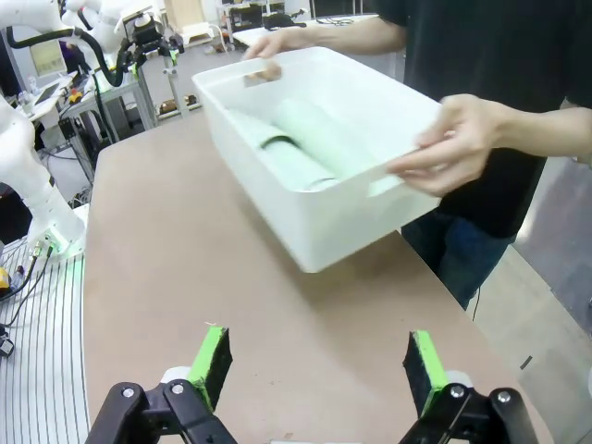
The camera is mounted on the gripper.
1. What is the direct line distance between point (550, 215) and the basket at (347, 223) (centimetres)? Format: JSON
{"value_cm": 222.7}
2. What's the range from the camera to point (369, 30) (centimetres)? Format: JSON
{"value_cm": 55.2}
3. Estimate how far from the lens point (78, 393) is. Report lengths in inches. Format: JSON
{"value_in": 21.4}
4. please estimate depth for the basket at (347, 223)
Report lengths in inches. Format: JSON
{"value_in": 14.6}
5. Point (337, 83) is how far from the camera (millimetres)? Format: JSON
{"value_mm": 558}
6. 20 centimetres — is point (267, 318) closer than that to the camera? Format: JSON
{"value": false}
